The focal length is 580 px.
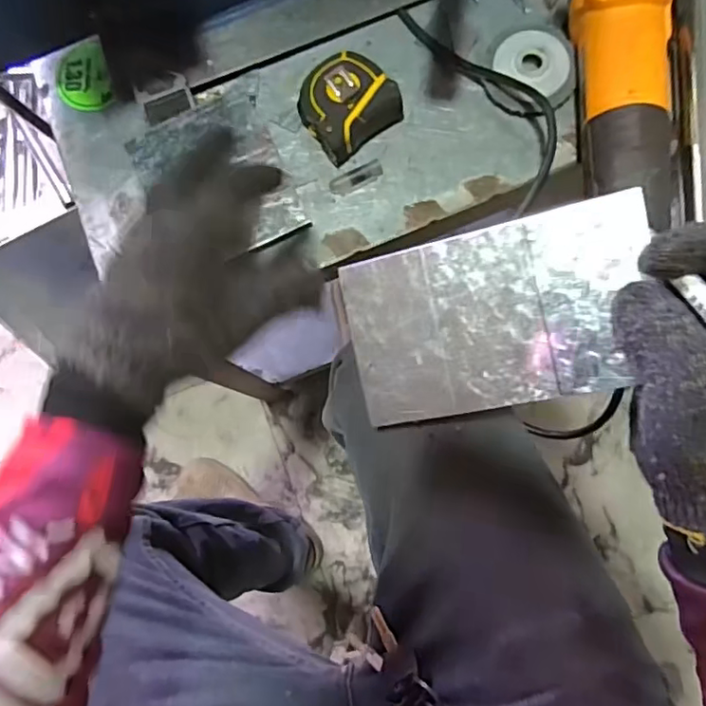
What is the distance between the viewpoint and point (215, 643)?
1.533ft

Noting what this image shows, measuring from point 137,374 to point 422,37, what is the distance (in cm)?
38.0

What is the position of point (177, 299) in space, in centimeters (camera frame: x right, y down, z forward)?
(-9.2, -2.8, 30.3)

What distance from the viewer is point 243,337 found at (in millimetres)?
324

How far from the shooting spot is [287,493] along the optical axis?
0.972 m

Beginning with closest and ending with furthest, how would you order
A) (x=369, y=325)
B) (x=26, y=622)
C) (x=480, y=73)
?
(x=26, y=622)
(x=369, y=325)
(x=480, y=73)

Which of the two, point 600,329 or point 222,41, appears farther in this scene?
point 222,41

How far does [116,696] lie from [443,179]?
1.553 ft

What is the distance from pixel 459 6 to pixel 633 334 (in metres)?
0.356

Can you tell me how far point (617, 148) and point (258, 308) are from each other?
0.280 meters

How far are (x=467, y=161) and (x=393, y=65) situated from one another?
10.7cm

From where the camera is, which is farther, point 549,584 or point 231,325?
point 549,584

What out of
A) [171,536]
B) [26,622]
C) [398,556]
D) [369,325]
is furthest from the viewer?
[171,536]

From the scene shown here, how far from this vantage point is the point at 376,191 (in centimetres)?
47.3

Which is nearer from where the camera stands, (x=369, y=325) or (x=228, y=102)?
(x=369, y=325)

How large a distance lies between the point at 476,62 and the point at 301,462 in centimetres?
67.9

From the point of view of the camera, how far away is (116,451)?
0.299m

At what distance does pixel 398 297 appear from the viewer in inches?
13.32

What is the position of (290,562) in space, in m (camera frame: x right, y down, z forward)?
(-0.089, 0.301, 0.832)

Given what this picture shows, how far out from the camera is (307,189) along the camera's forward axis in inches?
18.75

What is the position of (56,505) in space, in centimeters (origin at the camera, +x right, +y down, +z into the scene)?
(-14.7, 7.5, 28.6)

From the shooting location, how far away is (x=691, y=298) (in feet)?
0.906

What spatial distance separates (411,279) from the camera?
0.335m
